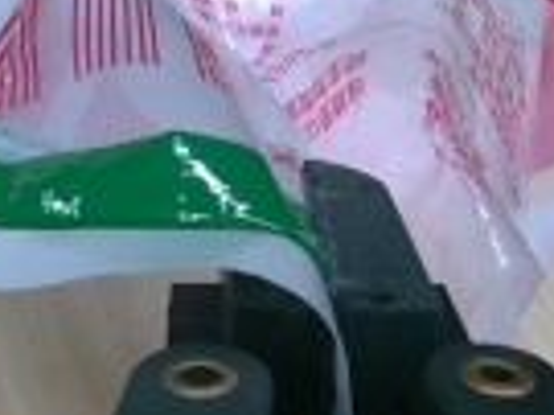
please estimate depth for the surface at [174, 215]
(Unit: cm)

The depth of the surface at [174, 215] is 8.6 centimetres.

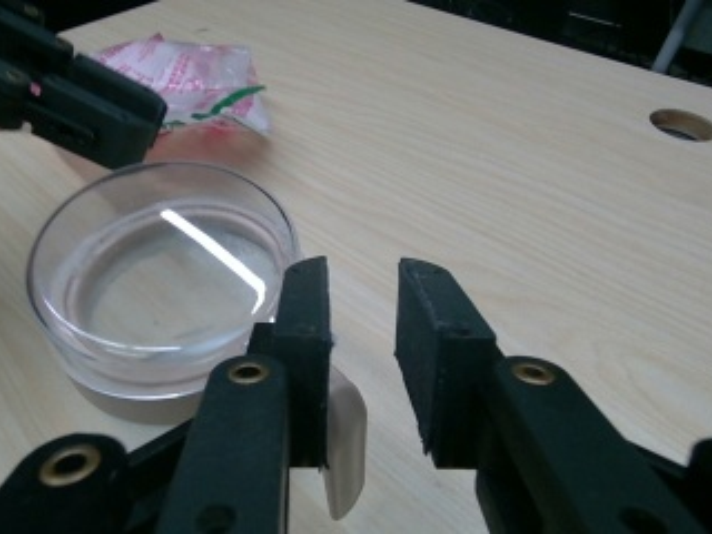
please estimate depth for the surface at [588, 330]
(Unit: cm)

The depth of the surface at [588, 330] is 25.8 centimetres.

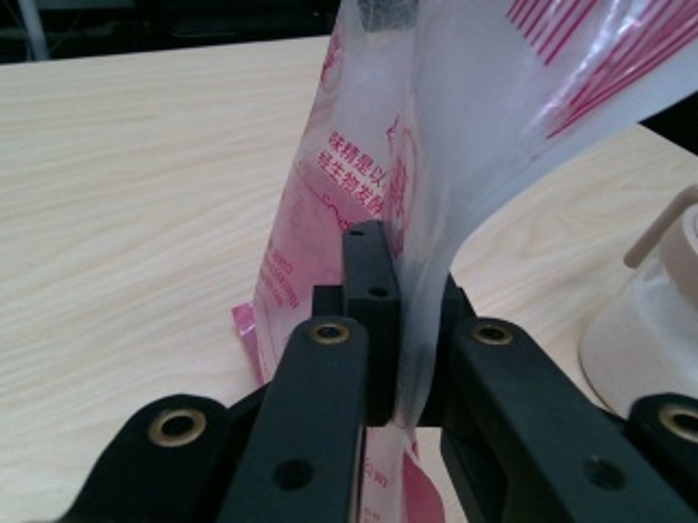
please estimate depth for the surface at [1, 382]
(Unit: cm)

The depth of the surface at [1, 382] is 20.0 centimetres.

